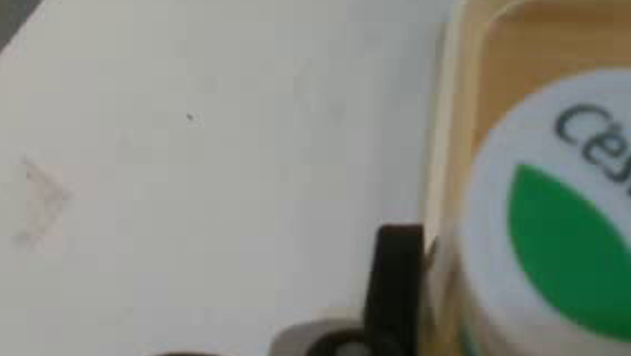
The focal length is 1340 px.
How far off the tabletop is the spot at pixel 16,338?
Its height is 0.0 centimetres.

